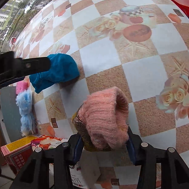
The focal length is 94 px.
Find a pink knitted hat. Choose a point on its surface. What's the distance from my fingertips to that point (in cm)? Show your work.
Where the fingertips would meet: pixel (105, 128), depth ≈ 12.9 cm
Pink knitted hat: pixel (105, 118), depth ≈ 6.9 cm
Forward = object depth - fingertip depth = 6.9 - 12.9 = -6.0 cm
Right of the fingertips ≈ -0.1 cm
Down from the fingertips ≈ -2.4 cm
Straight-line distance = √(forward² + right² + down²) = √((-6.0)² + (-0.1)² + (-2.4)²) = 6.5 cm
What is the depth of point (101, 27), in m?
0.137
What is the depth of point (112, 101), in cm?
7.1
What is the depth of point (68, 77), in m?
0.154
